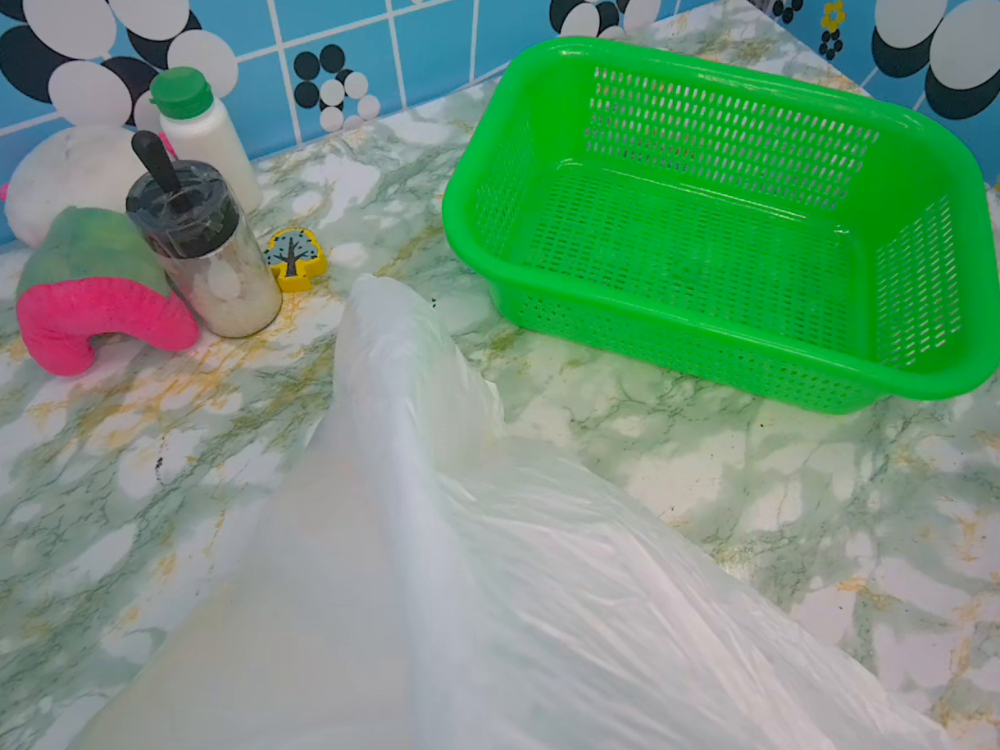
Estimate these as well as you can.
Input: The jar near column 190, row 223: how wide?
(A) 2.2 cm (B) 6.1 cm (C) 3.6 cm
Output: (B) 6.1 cm
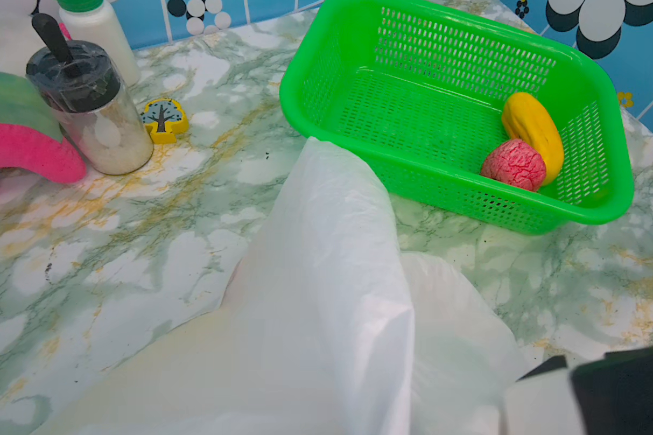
Input: The green basket near column 403, row 76: how wide?
(A) 13.1 cm (B) 47.6 cm (C) 6.9 cm (D) 25.0 cm
Output: (D) 25.0 cm
